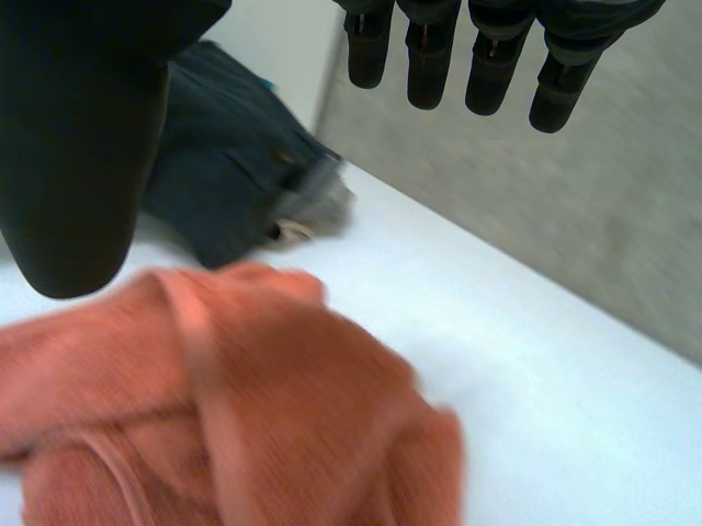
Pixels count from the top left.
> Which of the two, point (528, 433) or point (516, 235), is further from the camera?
The more distant is point (516, 235).
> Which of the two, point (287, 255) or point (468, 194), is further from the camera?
The more distant is point (468, 194).
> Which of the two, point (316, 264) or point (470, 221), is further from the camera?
The more distant is point (470, 221).
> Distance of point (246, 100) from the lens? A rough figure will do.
Roughly 48 cm from the viewpoint.
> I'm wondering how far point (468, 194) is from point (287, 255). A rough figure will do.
36 cm
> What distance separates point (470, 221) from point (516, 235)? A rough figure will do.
It's about 8 cm.
